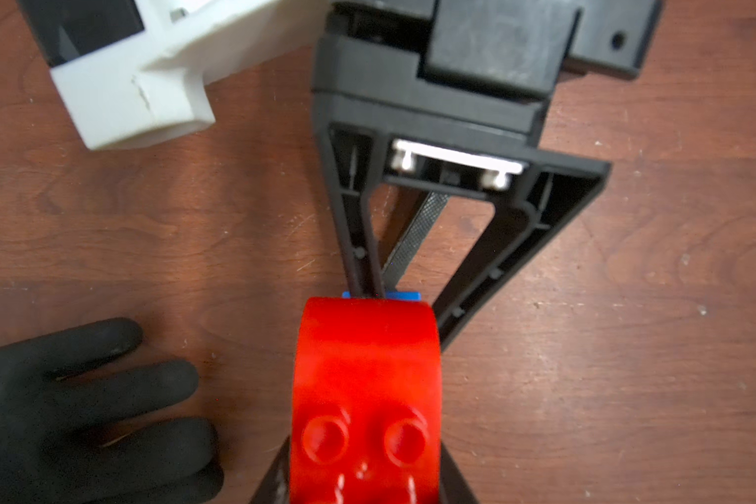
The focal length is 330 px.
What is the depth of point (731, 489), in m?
0.167
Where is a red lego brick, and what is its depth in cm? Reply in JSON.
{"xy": [367, 381], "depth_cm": 7.6}
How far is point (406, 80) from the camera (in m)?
0.076
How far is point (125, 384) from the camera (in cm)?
15.8
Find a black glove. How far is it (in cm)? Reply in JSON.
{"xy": [0, 474], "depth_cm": 15.0}
